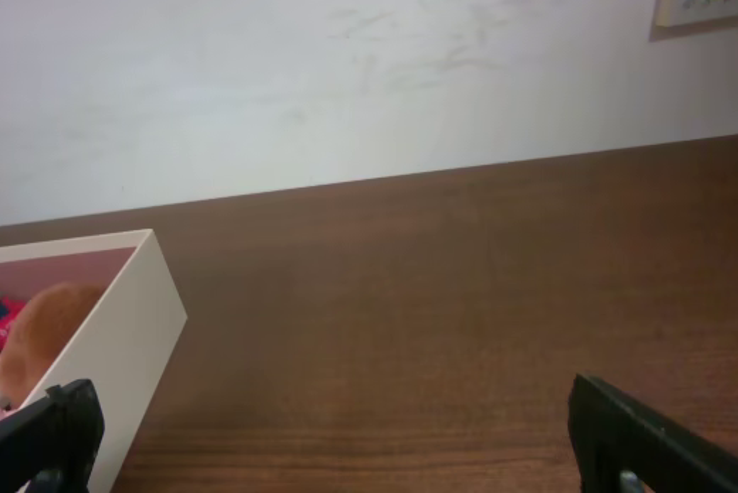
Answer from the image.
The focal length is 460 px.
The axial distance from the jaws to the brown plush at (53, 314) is 18 cm.
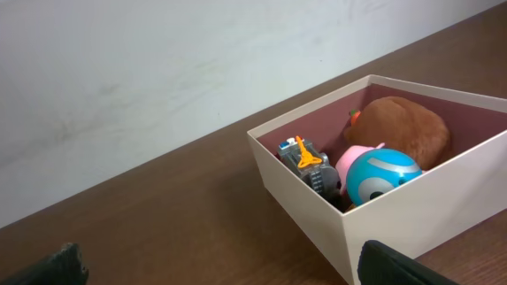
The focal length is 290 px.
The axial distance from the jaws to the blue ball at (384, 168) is 14 cm.
